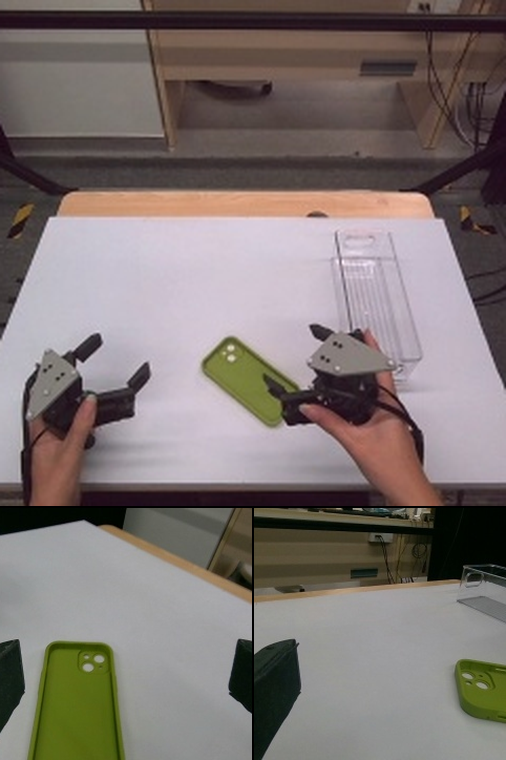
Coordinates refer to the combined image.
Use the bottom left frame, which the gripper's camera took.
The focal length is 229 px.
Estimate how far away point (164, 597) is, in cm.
38.3
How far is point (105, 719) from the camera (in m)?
0.212
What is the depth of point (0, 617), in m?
0.299
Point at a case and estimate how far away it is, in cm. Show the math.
Location: (79, 713)
Edge pixels: (38, 700), (117, 700)
Apparent size = 117 - 38 = 79 px
Actual size ≈ 7.4 cm
Depth = focal length × actual size / apparent size = 229 × 7.4 / 79 = 21.5 cm
